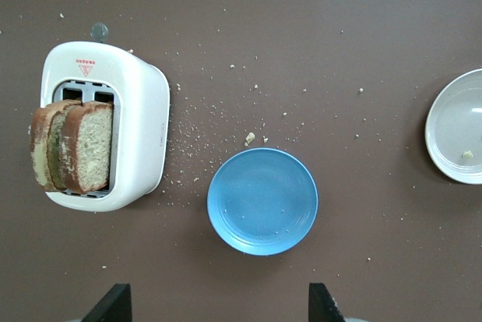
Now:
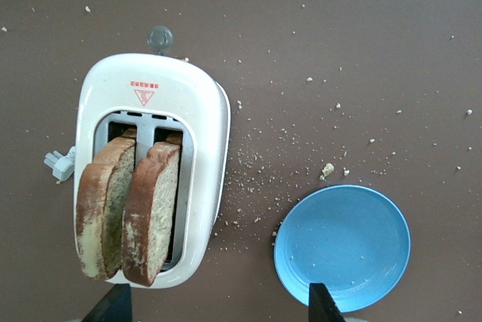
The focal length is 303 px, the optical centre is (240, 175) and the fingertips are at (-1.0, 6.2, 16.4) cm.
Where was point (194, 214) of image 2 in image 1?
[122, 153]
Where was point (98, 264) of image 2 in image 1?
[46, 174]
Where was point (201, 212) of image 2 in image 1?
[128, 152]
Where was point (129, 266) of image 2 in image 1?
[65, 173]
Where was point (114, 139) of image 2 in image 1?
[65, 100]
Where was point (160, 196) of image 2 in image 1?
[88, 130]
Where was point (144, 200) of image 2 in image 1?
[73, 128]
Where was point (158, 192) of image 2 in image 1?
[86, 126]
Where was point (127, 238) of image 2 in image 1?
[62, 152]
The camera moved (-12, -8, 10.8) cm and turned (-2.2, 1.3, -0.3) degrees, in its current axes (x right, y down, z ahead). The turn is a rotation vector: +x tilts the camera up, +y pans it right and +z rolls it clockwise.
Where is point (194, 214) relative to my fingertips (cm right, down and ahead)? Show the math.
Same point in image 1: (122, 153)
Lens distortion: small
With the camera's turn undone = (122, 153) rotated by (2.2, -1.3, 0.3) degrees = (114, 140)
Parallax in x = 114 - 194 = -80 px
Pixels from centre = 114 - 240 = -126 px
Depth = (focal length · move right - pixels from centre · move ahead) / parallax = (303 · (-12) - (-126) · 10.8) / (-80) = (-3636 - (-1360.8)) / (-80) = -2275.2 / (-80) = 28.4 cm
Right of the camera = (x - centre x) · depth / focal length = (194 - 240) · 28.4 / 303 = -4.3 cm
Down from the camera = (y - centre y) · depth / focal length = (214 - 175) · 28.4 / 303 = 3.7 cm
Offset = (right, down, depth) - fingertips = (-4.3, 3.7, 28.4) - (-1.0, 6.2, 16.4) = (-3.3, -2.5, 12.0) cm
Is that point where the fingertips would close? no
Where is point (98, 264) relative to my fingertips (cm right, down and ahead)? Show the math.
Same point in image 1: (46, 174)
Lens distortion: small
With the camera's turn undone = (46, 174) rotated by (2.2, -1.3, 0.3) degrees = (36, 161)
Parallax in y = 161 - 264 = -103 px
Pixels from centre = 161 - 175 = -14 px
Depth = (focal length · move down - pixels from centre · move ahead) / parallax = (303 · (-8) - (-14) · 10.8) / (-103) = (-2424 - (-151.2)) / (-103) = -2272.8 / (-103) = 22.1 cm
Right of the camera = (x - centre x) · depth / focal length = (98 - 240) · 22.1 / 303 = -10.4 cm
Down from the camera = (y - centre y) · depth / focal length = (264 - 175) · 22.1 / 303 = 6.5 cm
Offset = (right, down, depth) - fingertips = (-10.4, 6.5, 22.1) - (-1.0, 6.2, 16.4) = (-9.4, 0.3, 5.7) cm
Is that point where the fingertips would close? no
